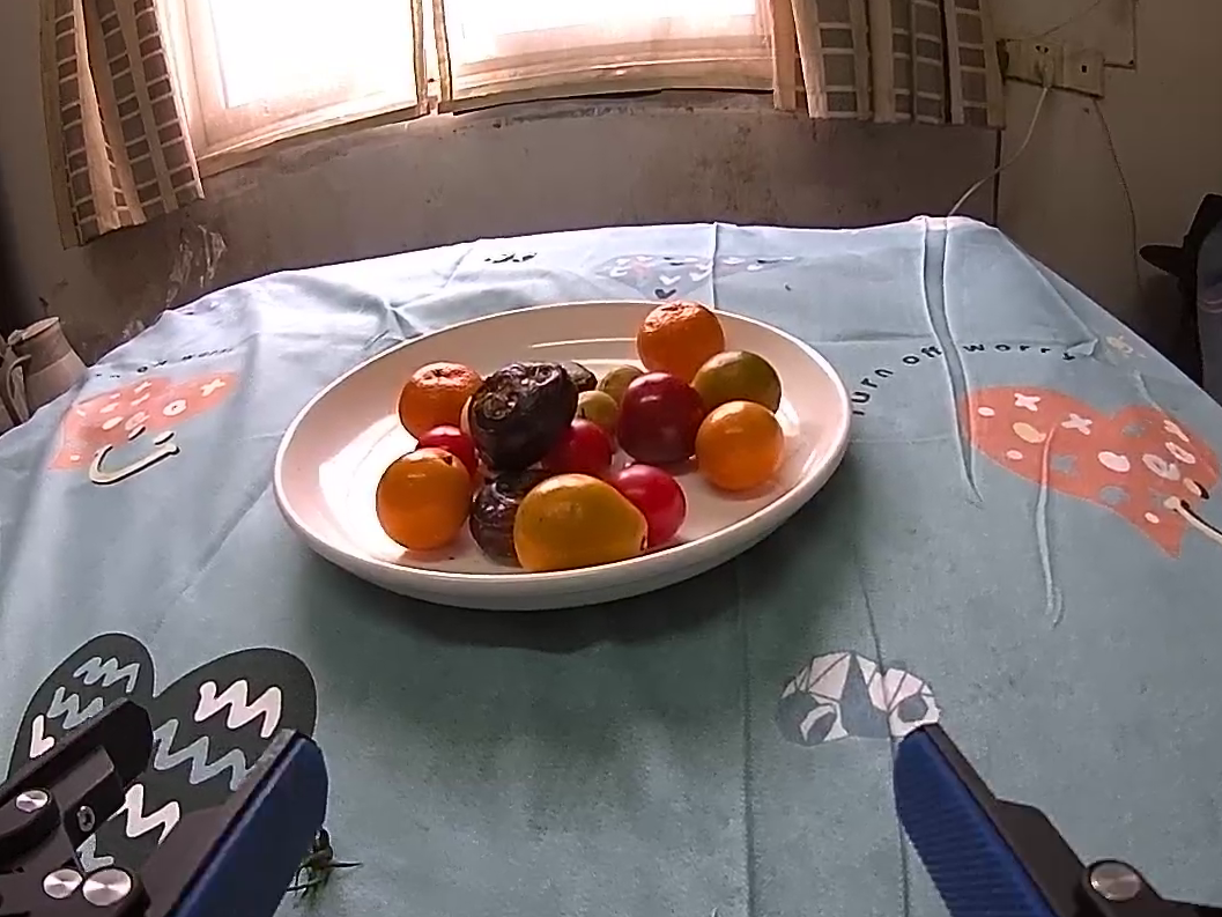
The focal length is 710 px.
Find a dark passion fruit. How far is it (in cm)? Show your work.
Location: (518, 414)
Opposite edges: (474, 439), (574, 383)
Size in pixels = √((574 - 474)² + (439 - 383)²) = 115 px
True size ≈ 4.4 cm
Distance = focal length · true size / size in pixels = 710 · 4.4 / 115 = 27.2 cm
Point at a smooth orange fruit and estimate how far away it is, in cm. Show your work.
Location: (742, 441)
Opposite edges: (695, 446), (784, 446)
Size in pixels = 784 - 695 = 89 px
True size ≈ 3.5 cm
Distance = focal length · true size / size in pixels = 710 · 3.5 / 89 = 27.9 cm
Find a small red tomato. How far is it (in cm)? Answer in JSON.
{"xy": [646, 487], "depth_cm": 24.9}
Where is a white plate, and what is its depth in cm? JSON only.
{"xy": [338, 445], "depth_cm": 32.6}
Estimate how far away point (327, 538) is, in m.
0.253
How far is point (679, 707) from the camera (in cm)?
20.7
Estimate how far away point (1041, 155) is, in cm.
89.1
